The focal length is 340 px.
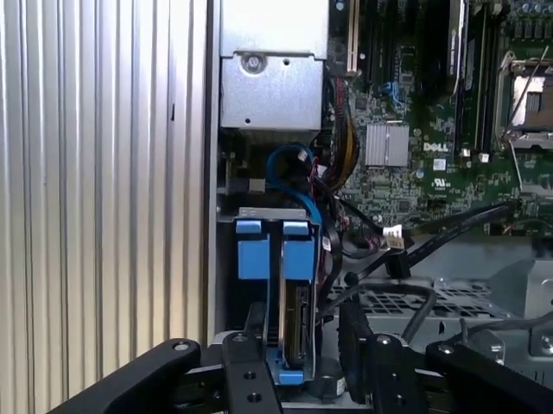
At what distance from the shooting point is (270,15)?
0.204 metres

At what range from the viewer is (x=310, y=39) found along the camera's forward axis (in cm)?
20.6

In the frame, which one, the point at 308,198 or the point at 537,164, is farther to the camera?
the point at 537,164

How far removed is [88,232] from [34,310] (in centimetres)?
11.2

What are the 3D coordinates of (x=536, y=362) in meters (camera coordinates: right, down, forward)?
(0.224, 0.132, 0.293)

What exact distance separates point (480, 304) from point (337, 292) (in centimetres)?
13.6

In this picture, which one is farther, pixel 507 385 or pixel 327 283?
pixel 327 283

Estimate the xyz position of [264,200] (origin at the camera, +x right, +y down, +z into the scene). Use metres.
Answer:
(-0.010, -0.008, 0.278)

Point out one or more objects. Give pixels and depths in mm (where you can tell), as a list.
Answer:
- silver box (271,90): 210 mm
- blue cable (270,165)
- ribbed aluminium bench (104,216): 380 mm
- green motherboard (432,146): 355 mm
- disk (297,324): 237 mm
- case (214,258): 215 mm

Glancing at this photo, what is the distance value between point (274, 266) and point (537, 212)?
309mm

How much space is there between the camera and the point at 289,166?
305 millimetres

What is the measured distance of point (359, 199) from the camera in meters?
0.359

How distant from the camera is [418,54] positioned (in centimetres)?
34.8

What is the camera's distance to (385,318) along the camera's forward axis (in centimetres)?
29.0

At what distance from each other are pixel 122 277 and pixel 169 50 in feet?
0.845

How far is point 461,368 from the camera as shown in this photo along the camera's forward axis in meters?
0.096

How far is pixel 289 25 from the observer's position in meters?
0.205

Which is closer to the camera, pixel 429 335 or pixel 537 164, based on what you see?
pixel 429 335
